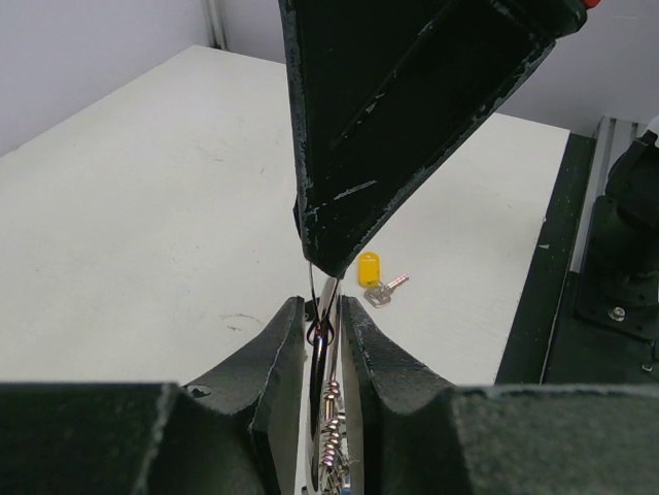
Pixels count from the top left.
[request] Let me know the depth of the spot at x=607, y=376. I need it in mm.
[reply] Around 382 mm.
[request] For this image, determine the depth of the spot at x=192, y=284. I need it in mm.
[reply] I'd estimate 460 mm.
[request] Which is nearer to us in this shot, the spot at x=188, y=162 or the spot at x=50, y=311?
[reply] The spot at x=50, y=311 is in front.
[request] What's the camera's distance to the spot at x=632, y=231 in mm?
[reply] 416 mm.
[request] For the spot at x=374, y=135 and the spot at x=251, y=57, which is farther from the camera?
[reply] The spot at x=251, y=57 is deeper.
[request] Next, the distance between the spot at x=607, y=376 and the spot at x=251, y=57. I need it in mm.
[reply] 751 mm or so.
